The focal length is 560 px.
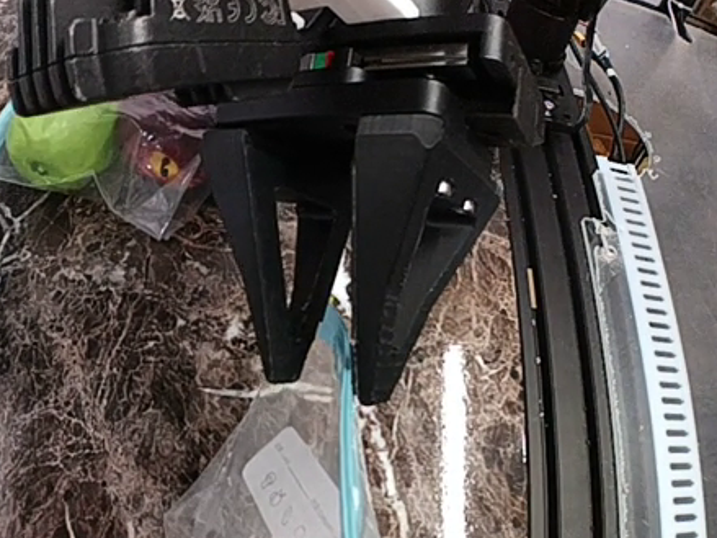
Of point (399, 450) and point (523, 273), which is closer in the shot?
point (399, 450)

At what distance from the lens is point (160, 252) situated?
326 mm

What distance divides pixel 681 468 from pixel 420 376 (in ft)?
0.589

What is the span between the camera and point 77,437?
25.9cm

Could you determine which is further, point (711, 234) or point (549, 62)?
point (549, 62)

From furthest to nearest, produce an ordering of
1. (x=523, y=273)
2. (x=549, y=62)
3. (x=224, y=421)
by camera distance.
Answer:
(x=549, y=62), (x=523, y=273), (x=224, y=421)

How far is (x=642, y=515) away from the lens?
275mm

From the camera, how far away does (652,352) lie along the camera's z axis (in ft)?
1.100

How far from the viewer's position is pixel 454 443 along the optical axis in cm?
28.8

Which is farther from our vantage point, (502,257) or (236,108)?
(502,257)

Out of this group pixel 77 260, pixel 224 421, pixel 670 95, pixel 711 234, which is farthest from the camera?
pixel 670 95

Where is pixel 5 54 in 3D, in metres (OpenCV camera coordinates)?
(-0.315, -0.201, 0.414)

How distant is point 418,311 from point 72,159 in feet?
0.780

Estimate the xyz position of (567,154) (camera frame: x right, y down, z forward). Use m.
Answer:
(0.167, -0.093, 0.424)

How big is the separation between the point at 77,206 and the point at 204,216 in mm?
88

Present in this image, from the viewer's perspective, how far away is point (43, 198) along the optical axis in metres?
0.336

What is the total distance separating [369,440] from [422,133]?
7.75 inches

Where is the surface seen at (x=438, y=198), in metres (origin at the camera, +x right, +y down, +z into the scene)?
(0.023, -0.020, 0.159)

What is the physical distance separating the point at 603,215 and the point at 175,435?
32.9cm

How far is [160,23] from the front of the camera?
0.079m

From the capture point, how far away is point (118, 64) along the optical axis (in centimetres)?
7.7

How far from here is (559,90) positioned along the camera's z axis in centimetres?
45.6

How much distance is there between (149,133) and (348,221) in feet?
0.517
